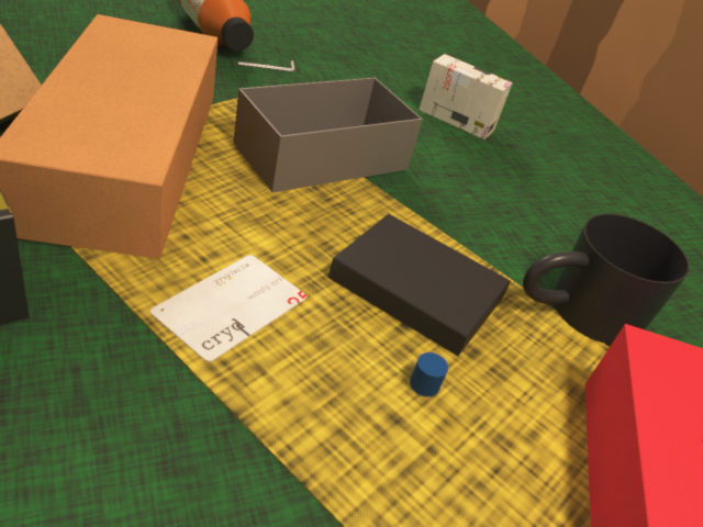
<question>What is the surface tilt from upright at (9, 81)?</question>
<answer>around 42°</answer>
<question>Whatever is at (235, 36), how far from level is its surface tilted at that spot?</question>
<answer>around 90°</answer>
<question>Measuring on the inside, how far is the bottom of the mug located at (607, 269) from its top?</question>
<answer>around 59 millimetres</answer>
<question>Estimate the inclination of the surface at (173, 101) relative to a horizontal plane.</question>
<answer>around 0°</answer>
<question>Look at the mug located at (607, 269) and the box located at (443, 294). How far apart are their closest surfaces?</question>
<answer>around 11 millimetres</answer>
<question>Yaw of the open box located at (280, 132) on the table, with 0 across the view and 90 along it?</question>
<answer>around 31°</answer>
